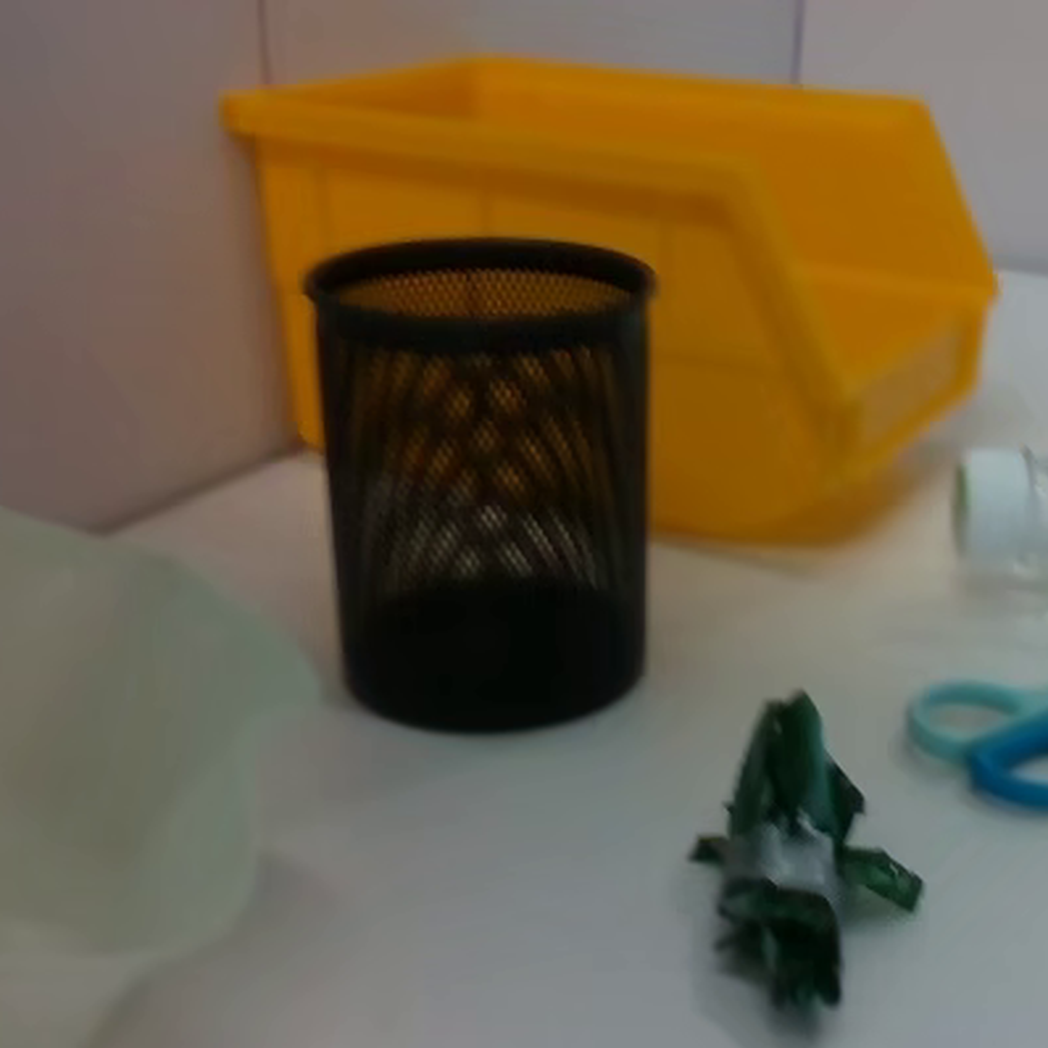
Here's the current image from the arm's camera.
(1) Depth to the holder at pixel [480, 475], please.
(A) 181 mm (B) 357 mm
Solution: (B)
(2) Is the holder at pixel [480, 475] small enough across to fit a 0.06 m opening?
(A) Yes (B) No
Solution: (B)
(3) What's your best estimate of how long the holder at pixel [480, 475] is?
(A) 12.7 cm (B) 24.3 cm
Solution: (A)
